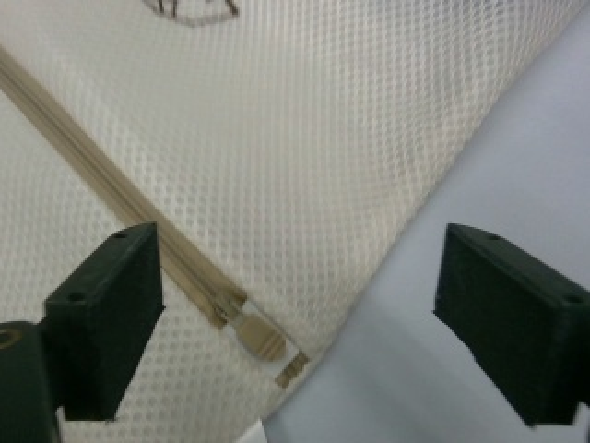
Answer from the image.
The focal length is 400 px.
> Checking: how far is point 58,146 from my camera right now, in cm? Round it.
roughly 16 cm
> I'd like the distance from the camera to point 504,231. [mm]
roughly 159 mm
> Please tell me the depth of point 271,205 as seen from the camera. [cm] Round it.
roughly 15 cm
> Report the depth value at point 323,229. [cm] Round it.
roughly 15 cm
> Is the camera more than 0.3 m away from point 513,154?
no
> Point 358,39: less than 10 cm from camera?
no
